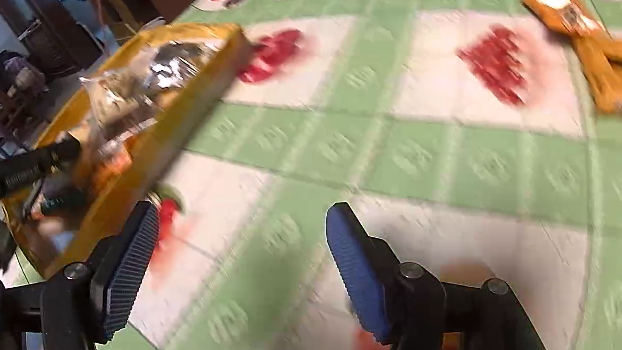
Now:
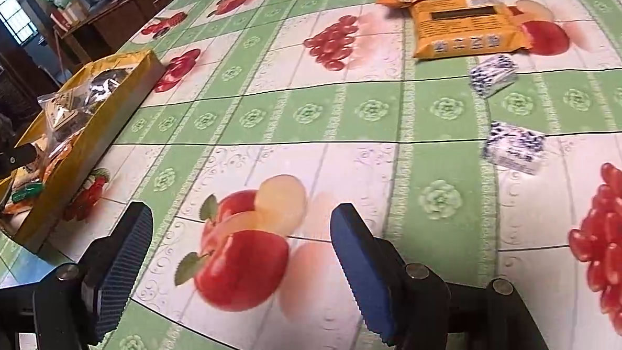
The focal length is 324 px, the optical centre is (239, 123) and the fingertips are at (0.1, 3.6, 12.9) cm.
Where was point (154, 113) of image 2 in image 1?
[247, 116]
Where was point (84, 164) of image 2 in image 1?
[145, 179]
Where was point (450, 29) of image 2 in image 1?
out of view
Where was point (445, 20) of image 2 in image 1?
[620, 70]
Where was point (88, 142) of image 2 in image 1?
[152, 149]
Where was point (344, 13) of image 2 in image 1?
[494, 21]
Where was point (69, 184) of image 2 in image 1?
[124, 206]
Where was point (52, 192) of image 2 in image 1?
[104, 218]
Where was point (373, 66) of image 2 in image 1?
[554, 112]
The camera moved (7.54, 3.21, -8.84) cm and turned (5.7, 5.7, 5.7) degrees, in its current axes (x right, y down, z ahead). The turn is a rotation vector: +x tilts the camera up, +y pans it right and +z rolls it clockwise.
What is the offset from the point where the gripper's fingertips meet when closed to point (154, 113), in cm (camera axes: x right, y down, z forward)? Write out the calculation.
Match in image 1: (247, 116)
Lens distortion: small
Corrected for the turn = (247, 116) rotated by (-5.7, -5.7, -5.7) degrees = (216, 149)
Shift in x = 216 - 154 = 62 px
Pixels from centre = 216 - 239 = -23 px
Depth = (focal length * move right - pixels from centre * move ahead) / shift = (324 * 7.54 - (-23) * (-8.84)) / 62 = (2442.96 - 203.32) / 62 = 2239.64 / 62 = 36.1 cm
Right of the camera ≈ -9.7 cm
Down from the camera ≈ -1.1 cm
From the fingertips = (right, down, depth) - fingertips = (-9.7, -1.1, 36.1) - (0.1, 3.6, 12.9) = (-9.8, -4.7, 23.2) cm
If I closed now, would that point be between the fingertips? no
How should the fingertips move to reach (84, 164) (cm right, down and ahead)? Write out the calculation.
Match in image 1: (145, 179)
Lens distortion: large, but it has little effect on this depth
Corrected for the turn = (145, 179) rotated by (-5.7, -5.7, -5.7) degrees = (114, 227)
Shift in y = 227 - 164 = 63 px
Pixels from centre = 227 - 123 = 104 px
Depth = (focal length * move down - pixels from centre * move ahead) / shift = (324 * 3.21 - 104 * (-8.84)) / 63 = (1040.04 - (-919.36)) / 63 = 1959.4 / 63 = 31.1 cm
Right of the camera ≈ -16.3 cm
Down from the camera ≈ 4.3 cm
From the fingertips = (right, down, depth) - fingertips = (-16.3, 4.3, 31.1) - (0.1, 3.6, 12.9) = (-16.4, 0.7, 18.2) cm
If I closed now, would that point be between the fingertips? no
